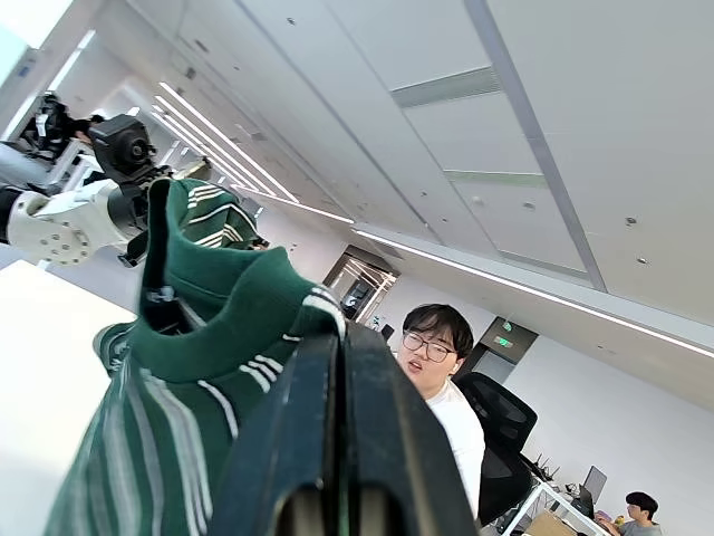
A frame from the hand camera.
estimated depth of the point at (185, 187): 0.14 m.
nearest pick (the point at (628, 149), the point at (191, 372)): The point at (191, 372).
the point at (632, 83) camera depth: 1.42 m.
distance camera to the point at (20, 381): 0.39 m.
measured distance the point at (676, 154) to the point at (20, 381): 2.37 m.
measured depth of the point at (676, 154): 1.57 m.
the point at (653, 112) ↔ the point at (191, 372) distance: 2.10 m.
